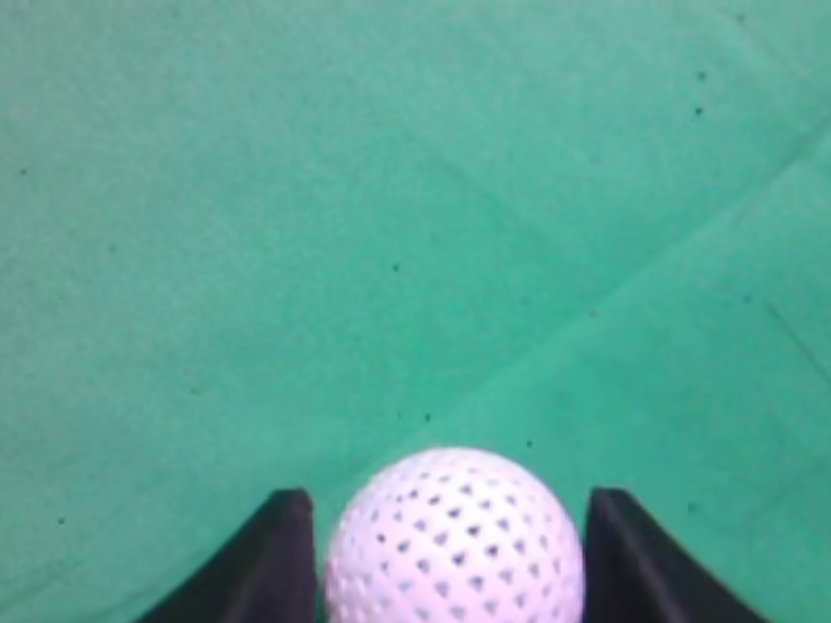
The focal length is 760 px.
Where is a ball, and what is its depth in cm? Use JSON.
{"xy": [457, 583], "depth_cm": 9.8}
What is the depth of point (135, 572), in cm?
14.0
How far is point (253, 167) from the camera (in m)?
0.14
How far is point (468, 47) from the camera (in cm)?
13.9
